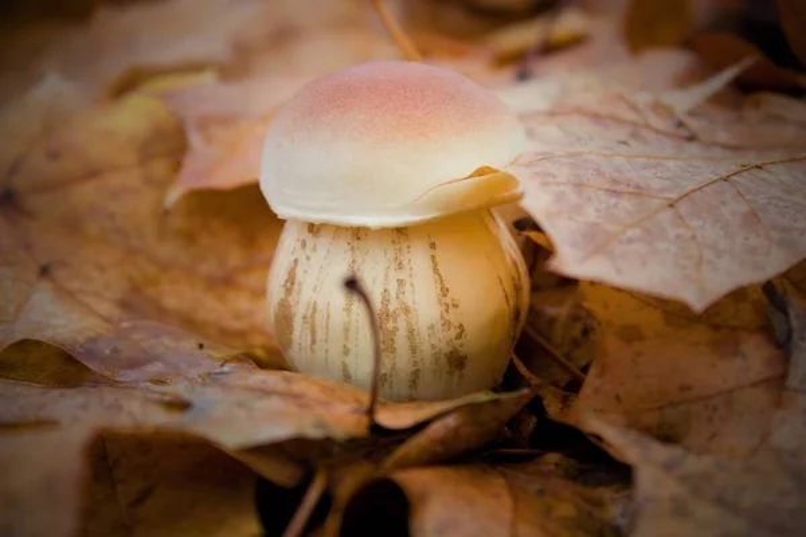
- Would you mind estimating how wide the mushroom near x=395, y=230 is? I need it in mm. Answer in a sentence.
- The real-world width of the mushroom near x=395, y=230 is close to 55 millimeters.
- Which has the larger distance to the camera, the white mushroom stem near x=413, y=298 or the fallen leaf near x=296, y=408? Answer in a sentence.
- Of the white mushroom stem near x=413, y=298 and the fallen leaf near x=296, y=408, the one farther from the camera is the white mushroom stem.
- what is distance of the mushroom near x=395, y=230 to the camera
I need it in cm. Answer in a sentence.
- From the viewpoint of this photo, the mushroom near x=395, y=230 is 19.9 centimeters away.
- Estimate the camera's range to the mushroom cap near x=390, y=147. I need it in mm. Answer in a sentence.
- The estimated depth of the mushroom cap near x=390, y=147 from the camera is 186 millimeters.
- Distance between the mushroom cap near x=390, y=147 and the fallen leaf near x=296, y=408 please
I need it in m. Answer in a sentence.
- In the real scene, the mushroom cap near x=390, y=147 and the fallen leaf near x=296, y=408 are separated by 0.057 meters, point to point.
